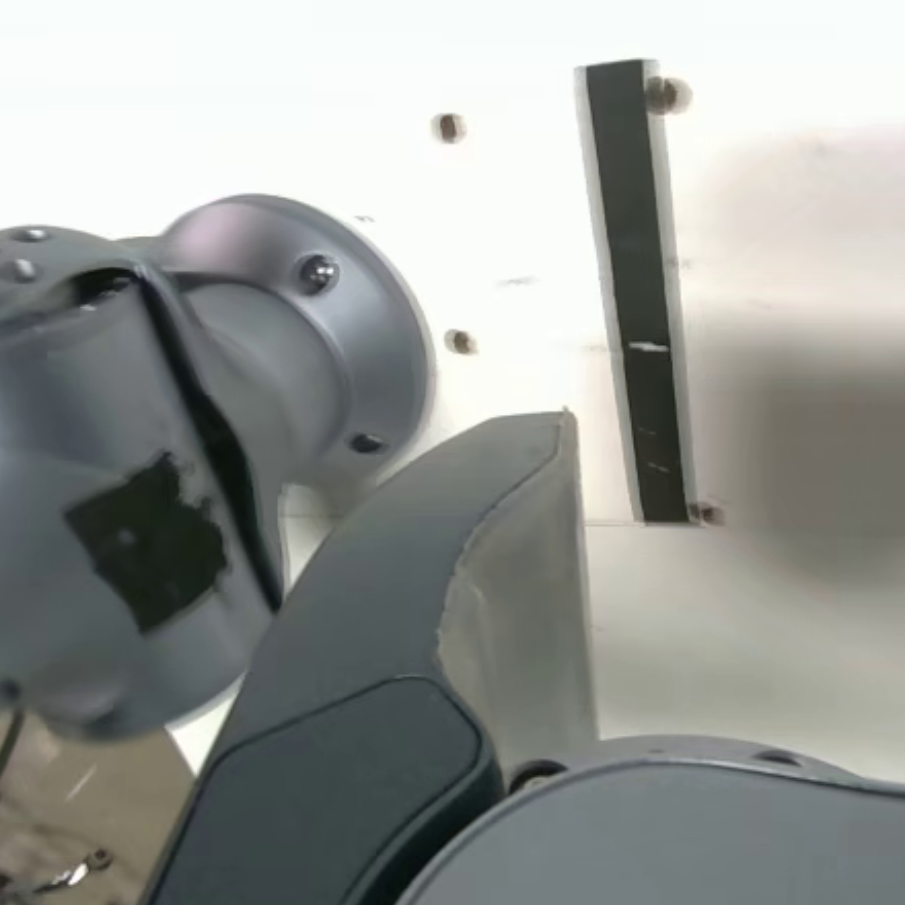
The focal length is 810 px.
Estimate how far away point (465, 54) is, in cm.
22.0
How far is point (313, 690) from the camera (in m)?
0.07
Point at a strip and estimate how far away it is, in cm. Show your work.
Location: (634, 288)
Opposite edges: (622, 60), (666, 523)
Apparent size = sqrt((666 - 622)^2 + (523 - 60)^2) = 465 px
True size: about 14.8 cm
Distance = focal length * true size / apparent size = 810 * 14.8 / 465 = 25.8 cm
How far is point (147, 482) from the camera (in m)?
0.18
